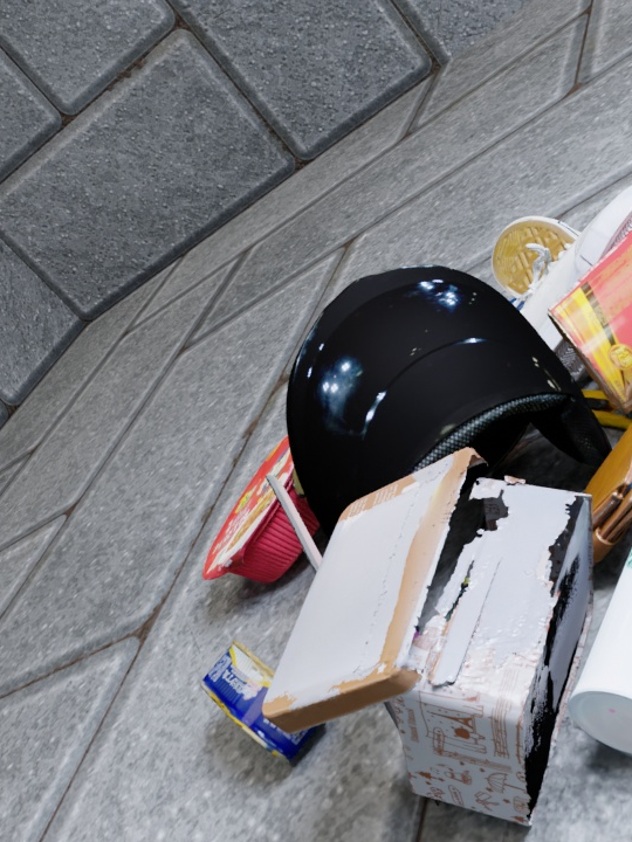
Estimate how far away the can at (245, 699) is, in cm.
88.6
